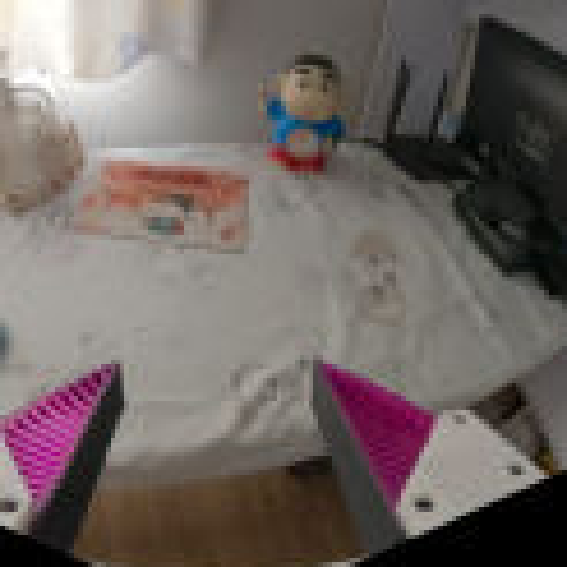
Weighing pixel 39,334 against pixel 329,53 for camera distance, the nearer is pixel 39,334.
Between pixel 237,94 and pixel 205,311, the greater distance from the camera belongs to pixel 237,94.
The white cloth at pixel 191,324 and pixel 371,334 are 226 millimeters apart.
The camera sees the white cloth at pixel 191,324 at a depth of 467 millimeters.
The depth at pixel 34,34 is 566 millimeters.
From the camera's viewpoint, the closer of pixel 495,297 and pixel 371,334 is pixel 371,334.
